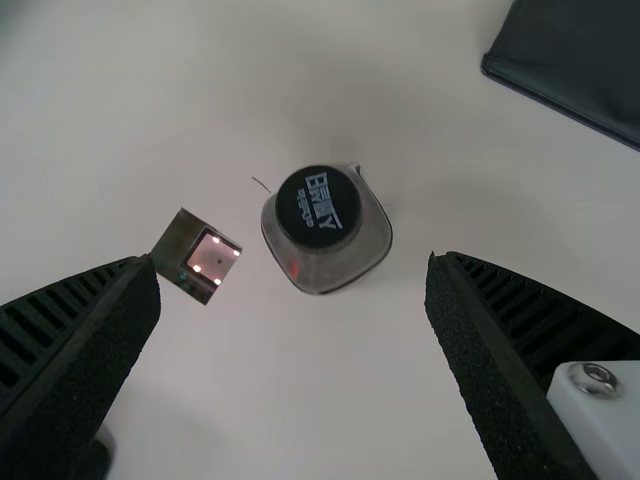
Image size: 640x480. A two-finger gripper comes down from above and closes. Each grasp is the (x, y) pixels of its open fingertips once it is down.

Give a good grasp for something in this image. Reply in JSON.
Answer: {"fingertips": [[301, 157], [372, 283]]}

